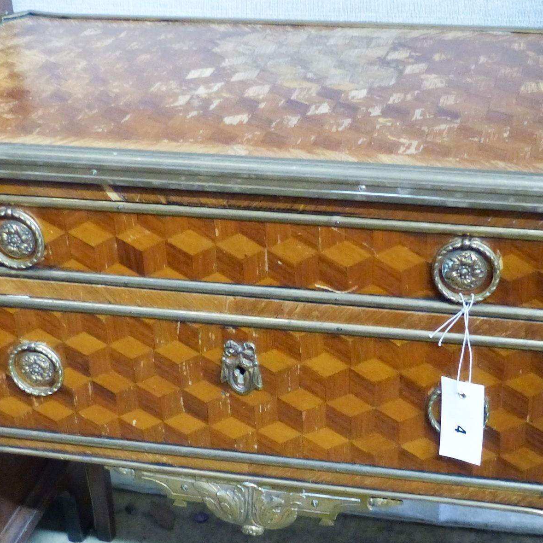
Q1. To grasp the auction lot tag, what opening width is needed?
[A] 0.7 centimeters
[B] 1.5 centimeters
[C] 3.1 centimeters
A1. [C] 3.1 centimeters

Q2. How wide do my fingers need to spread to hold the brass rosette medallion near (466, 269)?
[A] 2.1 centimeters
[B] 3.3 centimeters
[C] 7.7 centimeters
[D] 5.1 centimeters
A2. [D] 5.1 centimeters

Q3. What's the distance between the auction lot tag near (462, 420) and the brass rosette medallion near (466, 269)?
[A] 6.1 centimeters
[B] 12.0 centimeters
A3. [B] 12.0 centimeters

